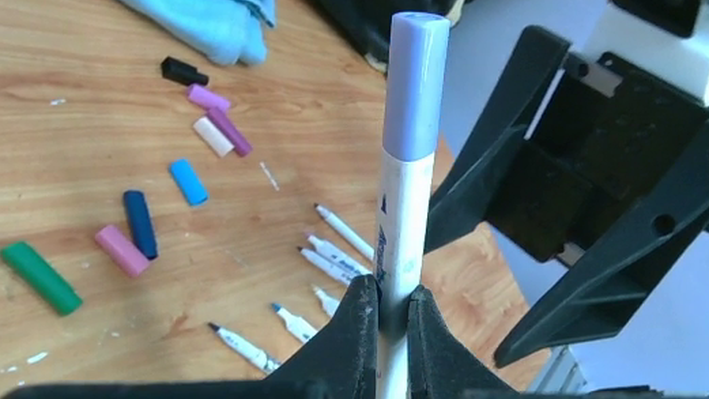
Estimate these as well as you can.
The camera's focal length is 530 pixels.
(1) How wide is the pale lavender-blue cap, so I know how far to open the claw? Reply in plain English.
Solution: About 12 millimetres.
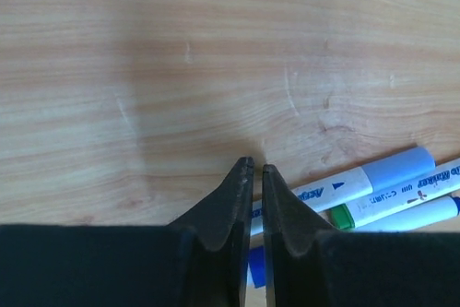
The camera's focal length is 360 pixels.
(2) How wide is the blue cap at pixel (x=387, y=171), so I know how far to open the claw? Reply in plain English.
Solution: About 12 millimetres.
